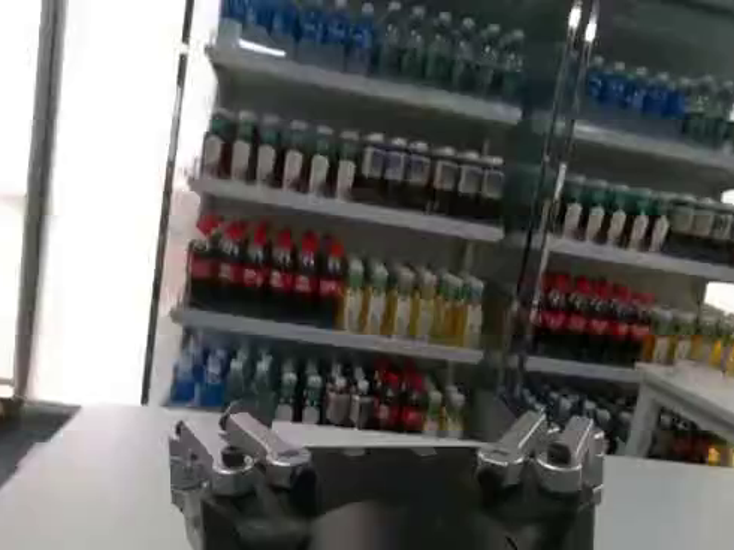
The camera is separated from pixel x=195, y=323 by 4.3 ft.
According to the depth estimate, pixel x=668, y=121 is 5.1 ft from the camera.
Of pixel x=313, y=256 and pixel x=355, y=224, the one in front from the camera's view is pixel x=313, y=256.
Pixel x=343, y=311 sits 4.6 ft from the camera.
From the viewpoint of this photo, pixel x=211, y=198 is 5.2 ft away.
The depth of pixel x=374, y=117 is 5.2 ft.
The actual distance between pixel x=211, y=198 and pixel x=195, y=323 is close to 1.6 ft.
